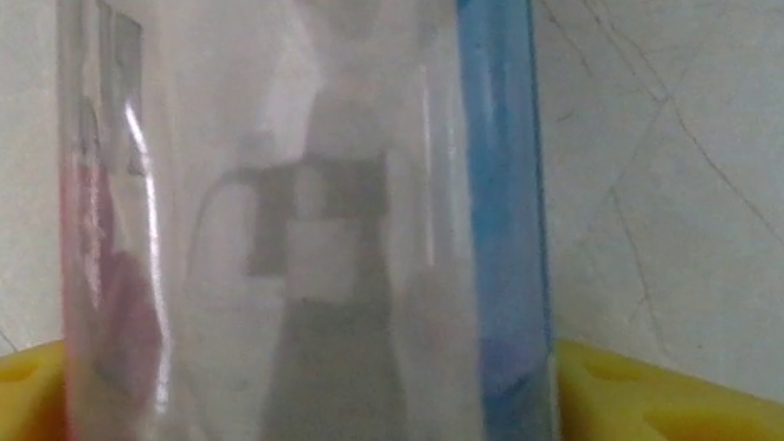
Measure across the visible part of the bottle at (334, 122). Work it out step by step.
Real size ≈ 8.3 cm
Endpoints: (61, 135), (535, 114)
Apparent size = √((535 − 61)² + (135 − 114)²) = 474 px
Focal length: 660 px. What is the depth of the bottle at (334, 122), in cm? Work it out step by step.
Distance = focal length × real size ÷ apparent size = 660 × 8.3 ÷ 474 = 11.6 cm
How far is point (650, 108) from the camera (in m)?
0.108
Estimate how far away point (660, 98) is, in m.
0.108
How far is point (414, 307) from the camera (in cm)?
10.4
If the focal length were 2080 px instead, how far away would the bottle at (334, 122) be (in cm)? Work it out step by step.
Distance = focal length × real size ÷ apparent size = 2080 × 8.3 ÷ 474 = 36.4 cm
